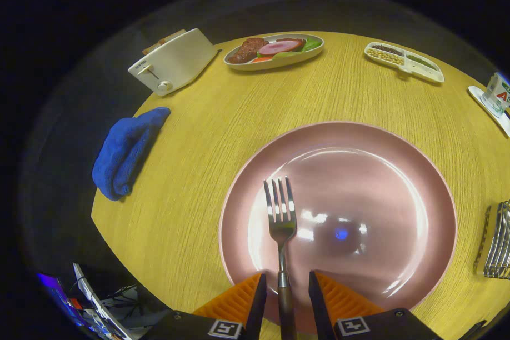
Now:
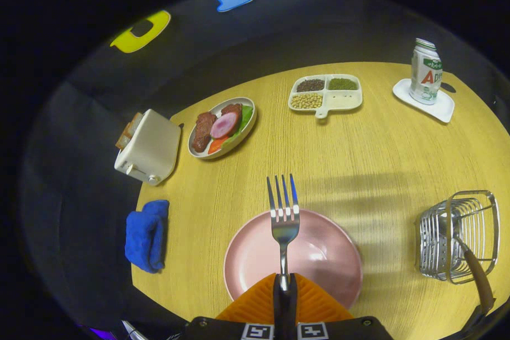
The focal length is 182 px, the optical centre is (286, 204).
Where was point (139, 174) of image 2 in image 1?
[150, 78]
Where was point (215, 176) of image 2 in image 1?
[247, 88]
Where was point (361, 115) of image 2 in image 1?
[442, 91]
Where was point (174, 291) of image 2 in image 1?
[132, 233]
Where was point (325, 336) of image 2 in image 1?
on the gripper
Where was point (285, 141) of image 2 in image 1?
[358, 75]
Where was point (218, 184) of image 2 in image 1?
[250, 95]
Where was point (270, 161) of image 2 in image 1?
[334, 86]
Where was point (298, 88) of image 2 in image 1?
[375, 47]
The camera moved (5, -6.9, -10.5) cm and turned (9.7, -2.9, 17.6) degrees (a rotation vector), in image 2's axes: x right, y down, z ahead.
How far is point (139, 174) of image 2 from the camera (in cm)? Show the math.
In image 1: (150, 78)
Lens distortion: too large to triangulate
Depth by eye ≈ 34.3 cm
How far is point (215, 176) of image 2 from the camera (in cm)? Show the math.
In image 1: (247, 88)
Lens distortion: too large to triangulate
Depth by eye ≈ 34.2 cm
